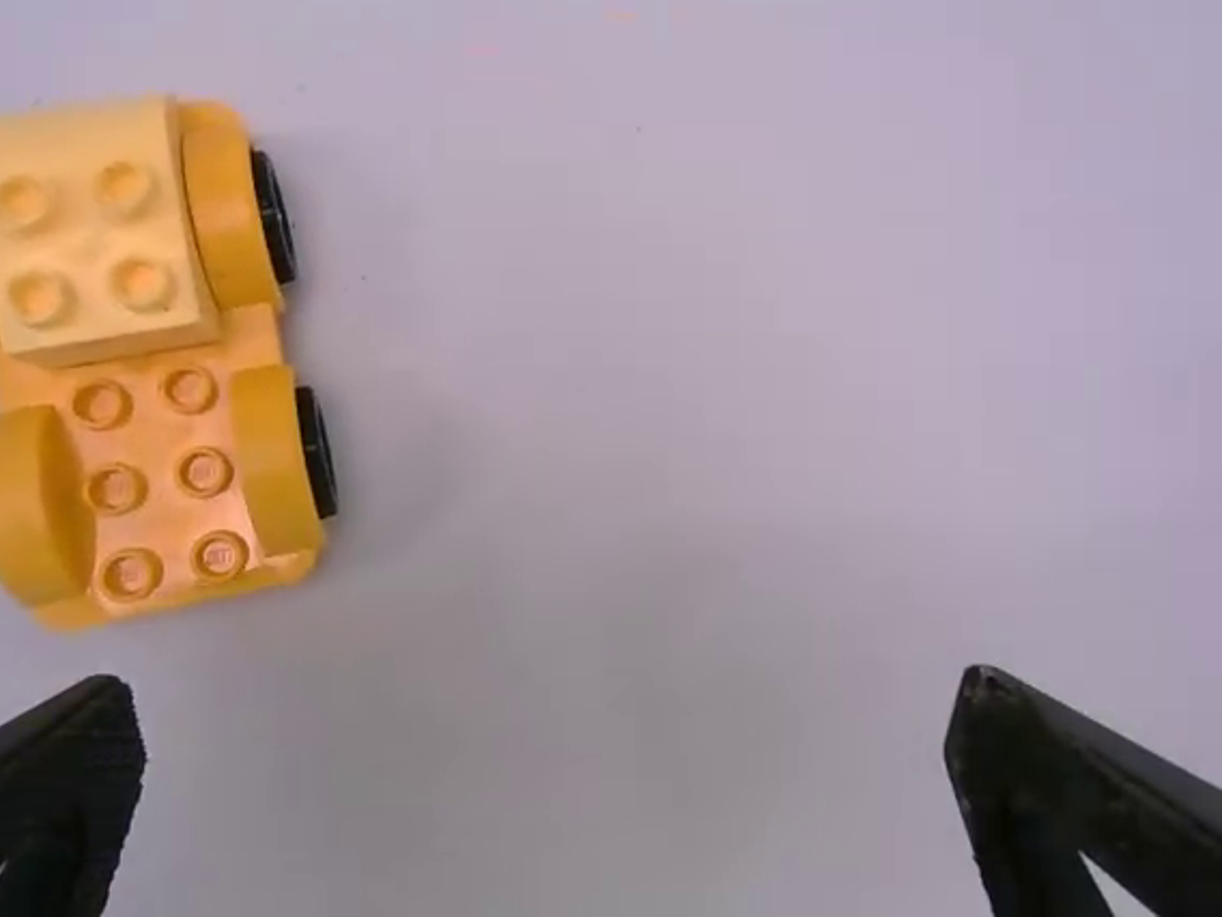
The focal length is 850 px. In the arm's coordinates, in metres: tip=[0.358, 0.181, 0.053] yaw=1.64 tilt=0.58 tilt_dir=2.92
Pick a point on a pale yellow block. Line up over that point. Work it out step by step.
Pale yellow block: at (95, 272)
Going straight down, the gripper lands at: (467, 614)
Gap right in the picture: about -0.066 m
Gap up in the picture: about 0.063 m
Picture right, in the arm's axes = (cos(yaw), sin(yaw)) = (cos(1.64), sin(1.64)) = (-0.069, 0.998)
Picture up, in the arm's axes = (-sin(yaw), cos(yaw)) = (-0.998, -0.069)
Move = gap right * picture right + gap up * picture up = -0.066 * (-0.069, 0.998) + 0.063 * (-0.998, -0.069) = (-0.058, -0.070) m
New position = tip + move = (0.358, 0.181) + (-0.058, -0.070) = (0.300, 0.111) m
Length of the move = sqrt((-0.058)^2 + (-0.070)^2) = 0.091 m
Lined up before the move (within 0.02 m)? 0.091 >= 0.02, so no
